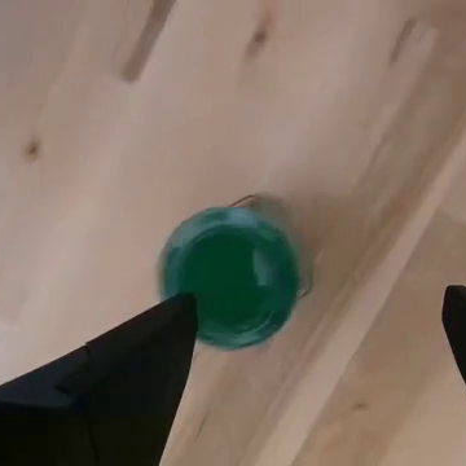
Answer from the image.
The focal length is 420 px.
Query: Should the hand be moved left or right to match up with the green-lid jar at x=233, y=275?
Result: Left
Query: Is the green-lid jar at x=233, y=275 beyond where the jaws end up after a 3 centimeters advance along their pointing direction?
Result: No
